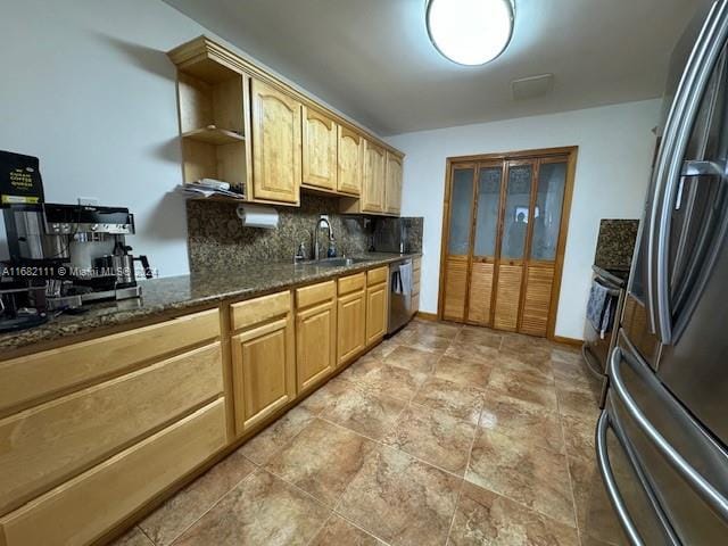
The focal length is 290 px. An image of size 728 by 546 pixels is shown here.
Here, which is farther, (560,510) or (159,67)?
(159,67)

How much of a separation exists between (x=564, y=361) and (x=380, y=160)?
264cm

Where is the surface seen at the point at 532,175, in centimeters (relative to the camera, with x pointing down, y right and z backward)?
(-102, 177, -304)

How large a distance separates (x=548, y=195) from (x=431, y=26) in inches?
86.6

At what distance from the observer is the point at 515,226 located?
125 inches

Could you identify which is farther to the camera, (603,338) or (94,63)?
(603,338)

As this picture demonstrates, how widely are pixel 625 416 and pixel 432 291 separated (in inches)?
115

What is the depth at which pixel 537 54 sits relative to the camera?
190 centimetres

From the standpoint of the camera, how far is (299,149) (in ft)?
6.79

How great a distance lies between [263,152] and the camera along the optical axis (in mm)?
1811

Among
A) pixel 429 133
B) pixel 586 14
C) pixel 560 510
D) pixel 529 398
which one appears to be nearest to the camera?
pixel 560 510

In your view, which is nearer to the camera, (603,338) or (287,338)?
(287,338)

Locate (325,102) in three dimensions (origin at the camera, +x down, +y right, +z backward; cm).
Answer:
(-159, -36, -272)

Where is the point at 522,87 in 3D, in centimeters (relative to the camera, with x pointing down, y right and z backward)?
(-147, 126, -230)

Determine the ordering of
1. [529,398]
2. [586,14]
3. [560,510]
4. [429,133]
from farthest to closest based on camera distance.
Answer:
[429,133]
[529,398]
[586,14]
[560,510]

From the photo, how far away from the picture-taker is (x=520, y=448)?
1593mm

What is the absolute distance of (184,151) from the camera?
1.69 m

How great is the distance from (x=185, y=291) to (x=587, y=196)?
344 centimetres

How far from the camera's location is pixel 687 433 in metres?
0.54

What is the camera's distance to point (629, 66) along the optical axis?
79.3 inches

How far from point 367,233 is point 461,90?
1841 millimetres

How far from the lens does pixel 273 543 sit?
1.10 m

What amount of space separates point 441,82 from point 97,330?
261cm
